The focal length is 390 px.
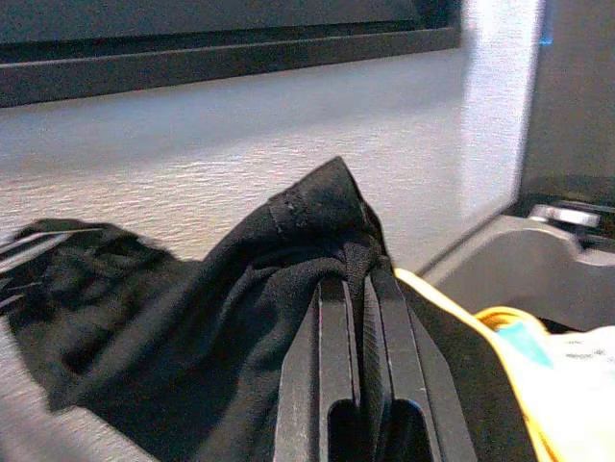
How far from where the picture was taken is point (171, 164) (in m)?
0.301

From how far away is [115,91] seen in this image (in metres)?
0.265

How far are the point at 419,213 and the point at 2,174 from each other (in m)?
0.446

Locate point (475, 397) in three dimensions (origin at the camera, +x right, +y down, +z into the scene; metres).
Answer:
(0.039, 0.040, 0.091)

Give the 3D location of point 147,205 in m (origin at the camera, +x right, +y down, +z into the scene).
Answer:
(-0.123, -0.017, 0.297)

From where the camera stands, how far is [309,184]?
0.353ft

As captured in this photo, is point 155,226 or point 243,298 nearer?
point 243,298

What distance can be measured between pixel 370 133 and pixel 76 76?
287 millimetres

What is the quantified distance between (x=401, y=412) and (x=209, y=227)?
0.938 ft

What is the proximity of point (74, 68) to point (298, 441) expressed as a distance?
273 millimetres

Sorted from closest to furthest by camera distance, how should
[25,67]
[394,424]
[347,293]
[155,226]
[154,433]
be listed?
[394,424]
[347,293]
[154,433]
[25,67]
[155,226]

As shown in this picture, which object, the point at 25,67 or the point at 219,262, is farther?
the point at 25,67

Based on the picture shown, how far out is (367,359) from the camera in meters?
0.080

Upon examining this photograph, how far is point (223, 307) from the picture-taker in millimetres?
114

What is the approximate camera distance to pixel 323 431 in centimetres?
6.2

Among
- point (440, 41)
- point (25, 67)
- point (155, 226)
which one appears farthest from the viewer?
point (440, 41)

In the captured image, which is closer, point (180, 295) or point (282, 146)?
point (180, 295)

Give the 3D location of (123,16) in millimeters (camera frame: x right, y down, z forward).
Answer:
(-131, -149, 274)

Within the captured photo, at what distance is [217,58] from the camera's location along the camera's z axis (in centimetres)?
30.4

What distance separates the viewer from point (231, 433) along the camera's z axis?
0.111 m

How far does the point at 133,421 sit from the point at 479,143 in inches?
22.07

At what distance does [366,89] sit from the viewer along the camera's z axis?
0.416m

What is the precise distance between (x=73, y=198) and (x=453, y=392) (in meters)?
0.276
